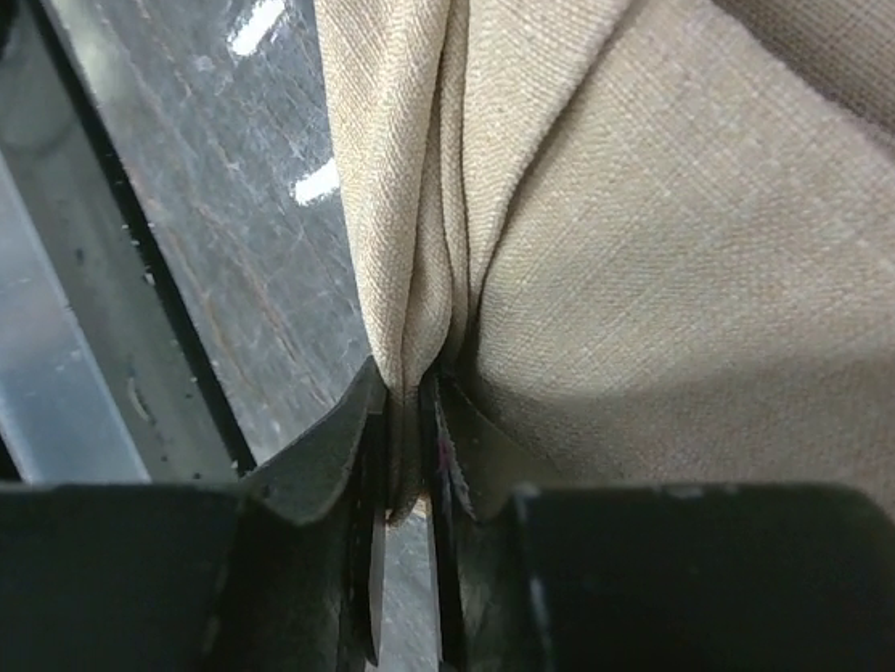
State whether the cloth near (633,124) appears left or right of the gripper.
right

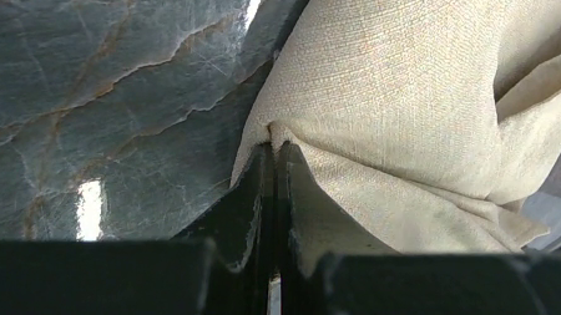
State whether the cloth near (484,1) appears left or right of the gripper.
right

